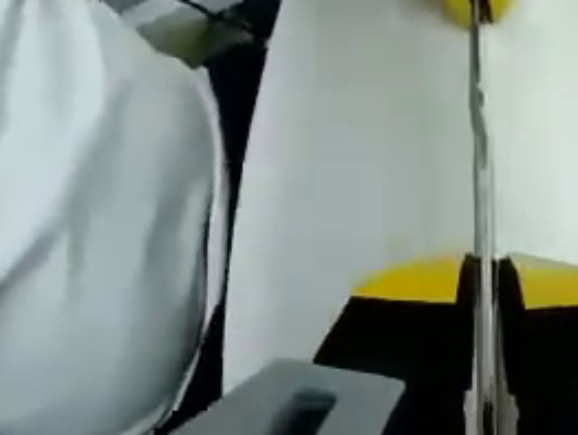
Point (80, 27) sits 24.5 centimetres from the camera.
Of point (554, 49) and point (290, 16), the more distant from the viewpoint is point (290, 16).
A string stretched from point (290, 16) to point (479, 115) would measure 10.9 centimetres.
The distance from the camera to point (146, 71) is 28.4 centimetres.
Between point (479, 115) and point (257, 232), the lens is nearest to point (479, 115).
